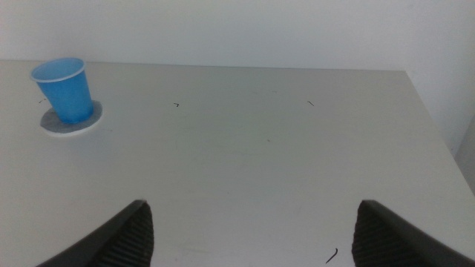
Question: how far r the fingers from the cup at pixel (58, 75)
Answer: 0.435 m.

